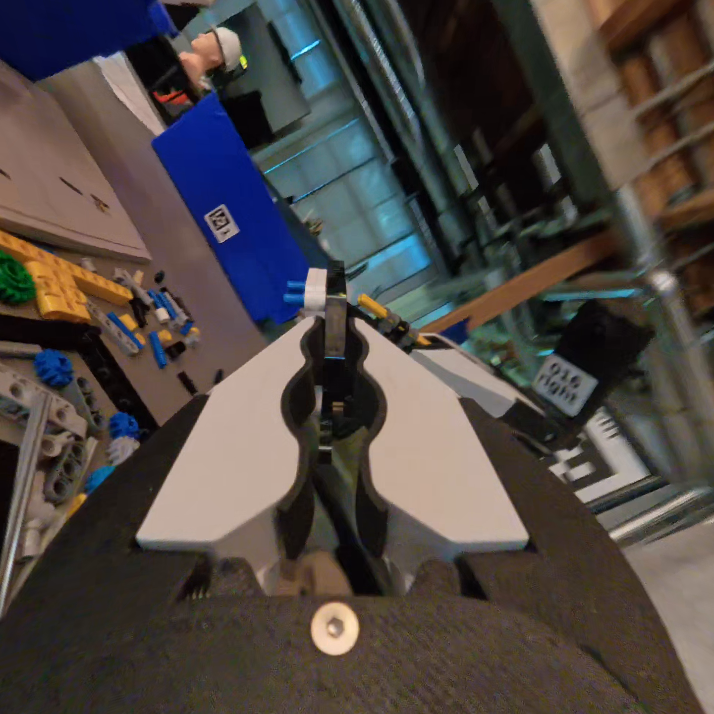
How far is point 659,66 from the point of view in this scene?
8.640 feet

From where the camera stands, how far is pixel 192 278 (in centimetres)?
37.9

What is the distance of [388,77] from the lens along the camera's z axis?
4.844 m

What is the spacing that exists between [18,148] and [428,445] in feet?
0.813

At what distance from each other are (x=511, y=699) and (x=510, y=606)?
13 mm

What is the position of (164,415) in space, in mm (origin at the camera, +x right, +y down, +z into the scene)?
(-103, 31, 208)

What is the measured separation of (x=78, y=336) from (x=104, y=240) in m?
0.102

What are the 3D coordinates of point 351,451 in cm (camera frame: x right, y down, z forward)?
(-0.9, 11.4, 48.2)

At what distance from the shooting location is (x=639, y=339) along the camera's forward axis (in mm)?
255

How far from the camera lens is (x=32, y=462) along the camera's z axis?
4.34 inches

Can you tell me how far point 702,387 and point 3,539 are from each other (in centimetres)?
325.1

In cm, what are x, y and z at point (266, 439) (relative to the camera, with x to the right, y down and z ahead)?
(-1.9, 1.7, 8.2)

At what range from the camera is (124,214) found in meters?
0.283

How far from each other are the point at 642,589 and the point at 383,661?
4.1 cm

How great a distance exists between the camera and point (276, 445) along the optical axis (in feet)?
0.264

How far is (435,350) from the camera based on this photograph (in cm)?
19.8

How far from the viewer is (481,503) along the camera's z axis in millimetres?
71
